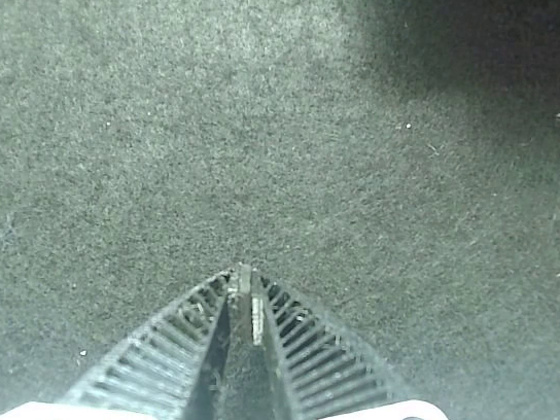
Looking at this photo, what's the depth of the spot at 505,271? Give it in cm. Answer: Somewhere near 13.6 cm.
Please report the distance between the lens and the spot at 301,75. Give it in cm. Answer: It's 14.9 cm away.
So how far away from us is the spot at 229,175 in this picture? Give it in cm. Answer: Somewhere near 14.7 cm.
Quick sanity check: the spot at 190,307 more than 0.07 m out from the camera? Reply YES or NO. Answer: YES
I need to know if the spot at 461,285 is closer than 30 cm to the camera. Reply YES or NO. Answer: YES
